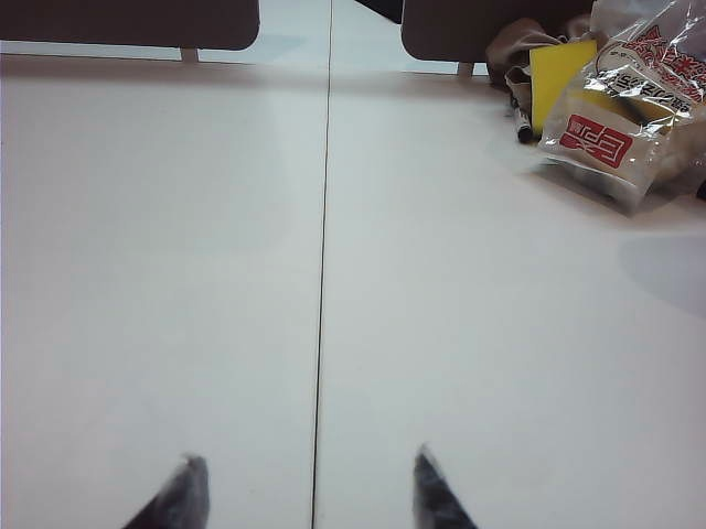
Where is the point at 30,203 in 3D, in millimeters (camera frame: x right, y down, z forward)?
(-258, -47, 395)

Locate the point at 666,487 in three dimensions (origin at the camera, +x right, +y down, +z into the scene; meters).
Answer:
(0.140, 0.102, 0.228)

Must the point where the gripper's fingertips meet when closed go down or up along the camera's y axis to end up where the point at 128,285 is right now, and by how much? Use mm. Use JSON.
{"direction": "up", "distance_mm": 22}

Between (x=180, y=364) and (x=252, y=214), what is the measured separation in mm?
162

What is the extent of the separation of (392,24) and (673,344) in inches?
35.88

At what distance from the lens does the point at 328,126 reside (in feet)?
1.862

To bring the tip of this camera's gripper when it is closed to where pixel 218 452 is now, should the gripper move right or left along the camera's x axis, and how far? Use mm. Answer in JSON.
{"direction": "left", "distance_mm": 55}

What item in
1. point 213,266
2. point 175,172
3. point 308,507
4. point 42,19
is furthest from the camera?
point 42,19

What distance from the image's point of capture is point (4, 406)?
0.243 m

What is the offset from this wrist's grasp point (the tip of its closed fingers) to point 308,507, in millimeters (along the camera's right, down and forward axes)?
(-13, 66, 116)

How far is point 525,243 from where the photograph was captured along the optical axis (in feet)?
1.286

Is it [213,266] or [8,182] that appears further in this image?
[8,182]

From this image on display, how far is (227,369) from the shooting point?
270 mm

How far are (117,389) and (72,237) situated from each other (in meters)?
0.157

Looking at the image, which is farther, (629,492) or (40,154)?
(40,154)

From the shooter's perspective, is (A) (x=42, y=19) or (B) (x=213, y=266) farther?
(A) (x=42, y=19)

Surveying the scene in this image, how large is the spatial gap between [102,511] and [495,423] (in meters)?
0.181

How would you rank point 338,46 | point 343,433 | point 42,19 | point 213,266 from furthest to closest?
point 338,46, point 42,19, point 213,266, point 343,433

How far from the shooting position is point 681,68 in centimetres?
45.5

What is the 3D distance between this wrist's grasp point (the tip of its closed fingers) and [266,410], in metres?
0.163

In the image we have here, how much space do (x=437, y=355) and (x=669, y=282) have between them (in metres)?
0.195

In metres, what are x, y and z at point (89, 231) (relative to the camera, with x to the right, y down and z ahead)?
(-0.197, -0.023, 0.369)

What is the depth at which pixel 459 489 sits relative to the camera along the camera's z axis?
0.730ft

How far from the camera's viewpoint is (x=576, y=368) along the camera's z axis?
286mm

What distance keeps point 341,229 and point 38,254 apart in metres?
0.211

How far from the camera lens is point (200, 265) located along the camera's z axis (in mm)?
344

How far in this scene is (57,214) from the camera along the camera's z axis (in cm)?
38.4
